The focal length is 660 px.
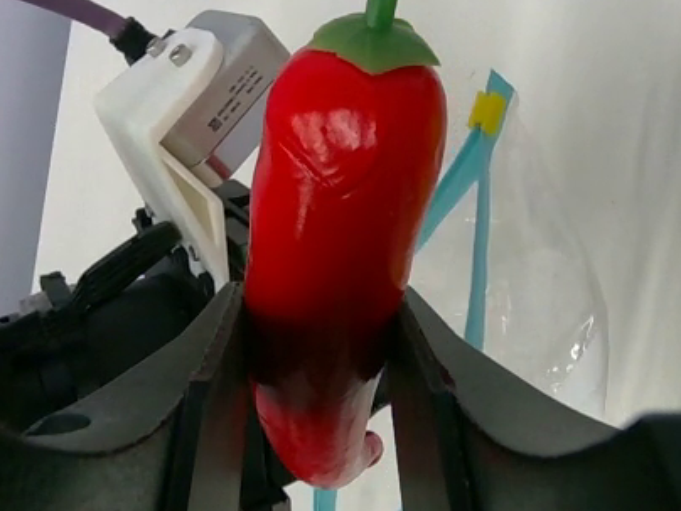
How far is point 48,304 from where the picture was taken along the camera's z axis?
190mm

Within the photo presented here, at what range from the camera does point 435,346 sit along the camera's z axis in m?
0.107

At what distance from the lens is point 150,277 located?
0.674 feet

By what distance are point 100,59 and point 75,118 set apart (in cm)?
6.7

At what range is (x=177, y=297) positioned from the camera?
200mm

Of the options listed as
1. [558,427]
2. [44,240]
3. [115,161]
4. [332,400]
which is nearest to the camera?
[558,427]

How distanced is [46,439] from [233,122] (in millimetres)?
117

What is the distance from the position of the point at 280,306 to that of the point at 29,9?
70.9cm

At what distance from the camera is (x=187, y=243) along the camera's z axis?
0.187 m

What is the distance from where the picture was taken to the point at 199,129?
167 mm

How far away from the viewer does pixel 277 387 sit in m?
0.139

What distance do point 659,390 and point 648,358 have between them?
17mm

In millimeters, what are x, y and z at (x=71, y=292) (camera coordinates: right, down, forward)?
(-79, 11, 192)

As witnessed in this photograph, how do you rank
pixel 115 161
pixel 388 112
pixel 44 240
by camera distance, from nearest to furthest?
pixel 388 112 < pixel 115 161 < pixel 44 240

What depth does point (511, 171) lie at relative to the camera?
41.2 centimetres

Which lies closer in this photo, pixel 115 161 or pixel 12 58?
pixel 115 161

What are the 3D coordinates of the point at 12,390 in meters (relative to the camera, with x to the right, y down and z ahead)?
(-0.084, 0.034, 0.168)

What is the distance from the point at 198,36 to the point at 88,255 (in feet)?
1.696

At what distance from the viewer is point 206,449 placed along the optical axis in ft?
0.297

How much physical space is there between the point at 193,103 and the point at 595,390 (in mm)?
303

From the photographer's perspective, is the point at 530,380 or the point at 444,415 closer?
the point at 444,415

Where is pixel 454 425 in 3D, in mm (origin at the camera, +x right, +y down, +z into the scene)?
(13, 20, 80)
